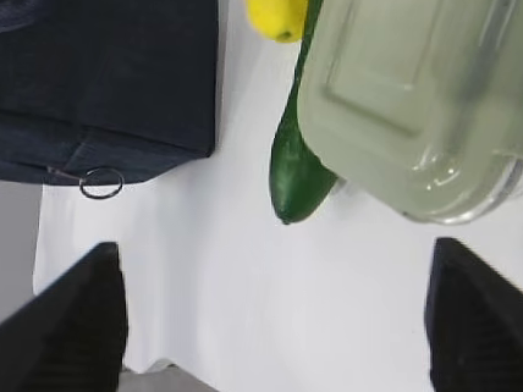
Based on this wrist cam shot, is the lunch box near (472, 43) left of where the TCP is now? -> No.
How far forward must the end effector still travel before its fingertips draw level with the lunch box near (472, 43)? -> 6.3 cm in the pointing direction.
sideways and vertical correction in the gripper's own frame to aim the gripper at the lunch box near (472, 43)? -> It's 5.7 cm right and 3.3 cm up in the gripper's frame.
